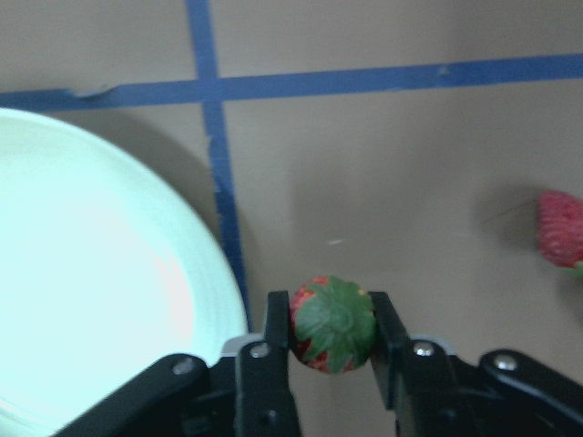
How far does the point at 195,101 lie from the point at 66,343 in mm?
142

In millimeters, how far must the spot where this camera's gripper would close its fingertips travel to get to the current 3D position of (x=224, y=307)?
56

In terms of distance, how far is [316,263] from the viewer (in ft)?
0.675

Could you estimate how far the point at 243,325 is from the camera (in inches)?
7.54

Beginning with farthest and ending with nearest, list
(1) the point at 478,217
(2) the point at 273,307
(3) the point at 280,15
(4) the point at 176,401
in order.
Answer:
(1) the point at 478,217, (3) the point at 280,15, (2) the point at 273,307, (4) the point at 176,401

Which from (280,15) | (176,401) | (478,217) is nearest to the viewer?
(176,401)

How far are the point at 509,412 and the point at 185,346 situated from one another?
0.156 meters

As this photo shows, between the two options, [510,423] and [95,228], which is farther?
[95,228]

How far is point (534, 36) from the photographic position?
171 mm

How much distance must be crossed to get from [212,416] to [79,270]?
0.136 meters

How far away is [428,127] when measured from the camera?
184 mm

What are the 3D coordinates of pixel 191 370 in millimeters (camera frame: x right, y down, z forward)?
(-26, 38, 105)

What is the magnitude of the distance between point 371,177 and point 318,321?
83mm

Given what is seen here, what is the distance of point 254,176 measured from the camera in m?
0.195

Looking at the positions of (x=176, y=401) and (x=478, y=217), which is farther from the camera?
(x=478, y=217)

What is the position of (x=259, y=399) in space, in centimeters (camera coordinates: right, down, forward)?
(-0.8, 3.7, 8.6)

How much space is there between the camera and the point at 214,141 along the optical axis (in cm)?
19.1

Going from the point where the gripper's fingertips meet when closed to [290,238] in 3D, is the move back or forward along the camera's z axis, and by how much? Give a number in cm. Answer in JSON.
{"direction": "forward", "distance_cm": 4.3}

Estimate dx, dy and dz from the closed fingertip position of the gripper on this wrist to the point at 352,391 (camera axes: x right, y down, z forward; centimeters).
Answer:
(1.7, 5.4, 6.7)

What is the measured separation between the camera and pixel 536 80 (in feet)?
0.576

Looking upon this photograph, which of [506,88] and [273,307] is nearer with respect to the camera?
[273,307]

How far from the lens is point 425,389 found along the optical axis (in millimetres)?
91

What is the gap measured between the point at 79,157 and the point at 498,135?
0.588 feet

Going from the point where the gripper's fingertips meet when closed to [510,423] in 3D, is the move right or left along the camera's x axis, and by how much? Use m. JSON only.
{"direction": "right", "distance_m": 0.038}

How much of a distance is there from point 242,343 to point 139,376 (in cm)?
2.9

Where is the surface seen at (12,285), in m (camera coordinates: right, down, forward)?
(-0.142, 0.034, 0.211)

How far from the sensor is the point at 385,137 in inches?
7.33
